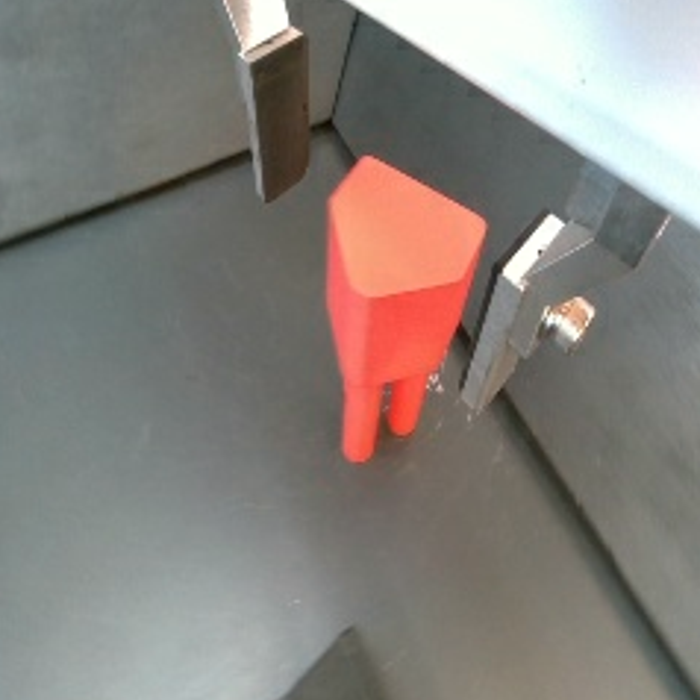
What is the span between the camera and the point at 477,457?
0.24 metres

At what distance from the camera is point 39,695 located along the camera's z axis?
0.18m

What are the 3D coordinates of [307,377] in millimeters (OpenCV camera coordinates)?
(-24, 12, 253)

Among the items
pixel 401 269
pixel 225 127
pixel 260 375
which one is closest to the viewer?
pixel 401 269

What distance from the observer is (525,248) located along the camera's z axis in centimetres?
11.4

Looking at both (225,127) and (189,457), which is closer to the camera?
(189,457)

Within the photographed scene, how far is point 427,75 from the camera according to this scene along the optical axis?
293 millimetres

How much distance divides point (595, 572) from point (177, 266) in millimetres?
260

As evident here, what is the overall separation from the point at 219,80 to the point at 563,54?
291 mm

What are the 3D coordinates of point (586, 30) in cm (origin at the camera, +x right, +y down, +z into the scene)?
(3.3, -3.4, 6.5)

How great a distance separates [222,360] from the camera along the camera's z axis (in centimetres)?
25.5

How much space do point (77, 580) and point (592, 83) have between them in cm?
22.9

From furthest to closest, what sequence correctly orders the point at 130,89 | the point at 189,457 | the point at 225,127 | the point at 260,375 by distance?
the point at 225,127
the point at 130,89
the point at 260,375
the point at 189,457

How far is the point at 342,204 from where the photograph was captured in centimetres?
16.8

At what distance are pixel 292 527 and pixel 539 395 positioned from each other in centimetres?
13.2

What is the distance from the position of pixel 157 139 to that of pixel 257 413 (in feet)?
0.54

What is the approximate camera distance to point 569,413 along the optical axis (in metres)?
0.23

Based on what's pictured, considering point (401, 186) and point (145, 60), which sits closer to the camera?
point (401, 186)

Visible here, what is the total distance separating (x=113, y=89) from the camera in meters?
0.29

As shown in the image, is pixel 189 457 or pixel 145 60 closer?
pixel 189 457

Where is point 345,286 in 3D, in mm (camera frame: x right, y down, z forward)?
(-2, -16, 157)

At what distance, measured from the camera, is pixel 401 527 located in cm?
21.9
